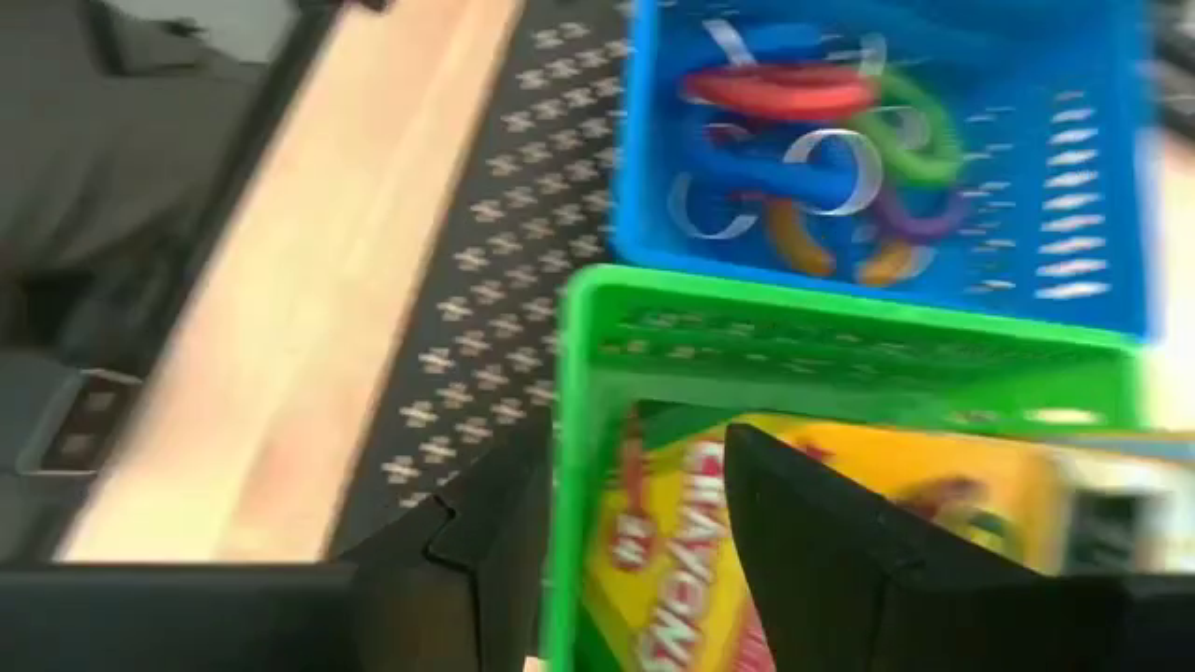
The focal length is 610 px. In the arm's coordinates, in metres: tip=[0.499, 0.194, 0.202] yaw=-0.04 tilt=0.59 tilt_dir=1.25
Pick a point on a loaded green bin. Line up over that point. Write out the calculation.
Loaded green bin: pixel (712, 318)
Going straight down, the gripper lands at: (537, 458)
Error right in the image ≈ 0.023 m
Error up in the image ≈ 0.030 m
Image right, in the arm's axes = (cos(yaw), sin(yaw)) = (cos(-0.04), sin(-0.04)) = (0.999, -0.040)
Image up, in the arm's axes = (-sin(yaw), cos(yaw)) = (0.040, 0.999)
Move = error right * image right + error up * image up = 0.023 * (0.999, -0.040) + 0.030 * (0.040, 0.999) = (0.024, 0.029) m
New position = tip + move = (0.499, 0.194) + (0.024, 0.029) = (0.523, 0.223) m
Distance to move = sqrt(0.024^2 + 0.029^2) = 0.038 m
Lined up to begin with (within 0.02 m)? 0.038 >= 0.02, so no
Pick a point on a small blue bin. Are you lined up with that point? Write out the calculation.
Small blue bin: pixel (1027, 64)
Going straight down, the gripper lands at: (537, 458)
Error right in the image ≈ 0.150 m
Error up in the image ≈ 0.132 m
Image right, in the arm's axes = (cos(yaw), sin(yaw)) = (cos(-0.04), sin(-0.04)) = (0.999, -0.040)
Image up, in the arm's axes = (-sin(yaw), cos(yaw)) = (0.040, 0.999)
Move = error right * image right + error up * image up = 0.150 * (0.999, -0.040) + 0.132 * (0.040, 0.999) = (0.155, 0.126) m
New position = tip + move = (0.499, 0.194) + (0.155, 0.126) = (0.654, 0.320) m
Distance to move = sqrt(0.155^2 + 0.126^2) = 0.200 m
Lined up (within 0.02 m)? 0.200 >= 0.02, so no
